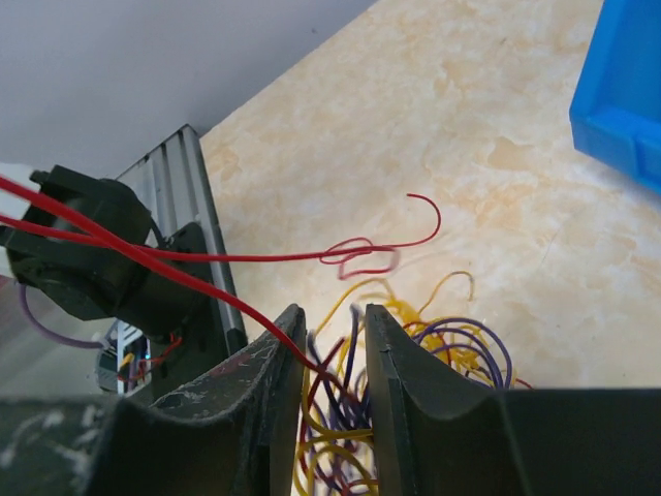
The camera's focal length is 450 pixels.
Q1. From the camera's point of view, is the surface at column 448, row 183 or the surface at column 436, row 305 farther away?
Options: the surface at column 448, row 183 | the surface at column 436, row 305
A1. the surface at column 448, row 183

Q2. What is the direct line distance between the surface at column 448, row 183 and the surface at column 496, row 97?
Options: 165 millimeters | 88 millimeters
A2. 88 millimeters

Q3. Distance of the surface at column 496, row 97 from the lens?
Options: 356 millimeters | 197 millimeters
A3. 356 millimeters

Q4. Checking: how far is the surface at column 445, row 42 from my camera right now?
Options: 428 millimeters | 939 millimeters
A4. 428 millimeters

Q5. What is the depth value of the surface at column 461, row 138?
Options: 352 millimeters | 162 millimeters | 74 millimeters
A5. 352 millimeters

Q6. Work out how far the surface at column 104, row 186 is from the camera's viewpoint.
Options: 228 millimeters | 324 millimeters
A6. 324 millimeters

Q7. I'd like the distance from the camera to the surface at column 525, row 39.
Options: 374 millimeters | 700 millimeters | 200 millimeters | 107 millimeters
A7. 374 millimeters

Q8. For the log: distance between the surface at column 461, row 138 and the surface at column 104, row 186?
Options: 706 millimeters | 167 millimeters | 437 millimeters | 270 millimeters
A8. 270 millimeters

